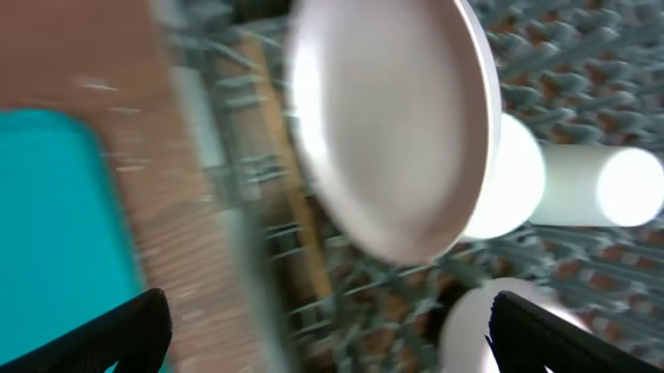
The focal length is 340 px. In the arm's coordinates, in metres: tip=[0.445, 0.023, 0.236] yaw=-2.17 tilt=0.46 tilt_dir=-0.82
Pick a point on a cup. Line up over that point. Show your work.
Cup: at (605, 179)
Going straight down, the gripper lands at: (304, 226)
Error right in the image ≈ 0.211 m
Error up in the image ≈ 0.042 m
Image right, in the arm's axes = (cos(yaw), sin(yaw)) = (cos(-2.17), sin(-2.17)) = (-0.564, -0.826)
Image up, in the arm's axes = (-sin(yaw), cos(yaw)) = (0.826, -0.564)
Move = error right × image right + error up × image up = 0.211 × (-0.564, -0.826) + 0.042 × (0.826, -0.564) = (-0.084, -0.198) m
Goal = tip + move = (0.445, 0.023) + (-0.084, -0.198) = (0.361, -0.175) m
Distance to move = √((-0.084)² + (-0.198)²) = 0.215 m
Lined up before moving (within 0.02 m)? 0.215 ≥ 0.02, so no
